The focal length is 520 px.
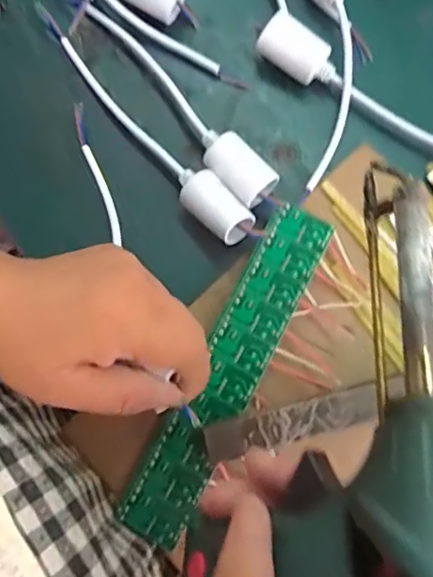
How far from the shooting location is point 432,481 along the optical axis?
0.16m

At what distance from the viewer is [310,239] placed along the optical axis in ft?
1.04

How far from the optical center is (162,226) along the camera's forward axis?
1.145 feet

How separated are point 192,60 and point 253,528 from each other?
0.29 metres

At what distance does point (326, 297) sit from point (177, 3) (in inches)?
8.86

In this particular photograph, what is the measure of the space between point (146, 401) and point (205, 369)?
0.03 m

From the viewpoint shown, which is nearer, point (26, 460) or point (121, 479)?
point (26, 460)

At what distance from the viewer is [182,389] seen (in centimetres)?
25.1

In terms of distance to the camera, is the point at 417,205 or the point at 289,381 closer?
the point at 417,205

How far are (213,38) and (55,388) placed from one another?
25.7 centimetres

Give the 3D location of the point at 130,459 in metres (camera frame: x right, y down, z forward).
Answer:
(-0.050, 0.100, 0.323)

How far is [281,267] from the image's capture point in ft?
1.03

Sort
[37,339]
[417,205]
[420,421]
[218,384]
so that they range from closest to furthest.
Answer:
[420,421] → [417,205] → [37,339] → [218,384]

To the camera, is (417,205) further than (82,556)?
No

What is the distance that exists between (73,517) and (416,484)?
0.15m

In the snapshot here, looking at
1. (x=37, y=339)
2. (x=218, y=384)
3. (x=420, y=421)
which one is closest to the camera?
(x=420, y=421)

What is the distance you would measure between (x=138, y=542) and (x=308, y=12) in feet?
1.18

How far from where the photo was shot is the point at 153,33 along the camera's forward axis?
0.35m

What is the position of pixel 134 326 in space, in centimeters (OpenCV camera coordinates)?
(-3.5, 1.5, 23.2)

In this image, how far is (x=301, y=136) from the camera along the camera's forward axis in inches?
13.39

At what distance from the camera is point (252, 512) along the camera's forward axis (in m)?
0.21

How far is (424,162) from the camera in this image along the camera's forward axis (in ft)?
1.10

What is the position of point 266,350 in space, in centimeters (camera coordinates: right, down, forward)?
(3.0, 3.5, 31.0)
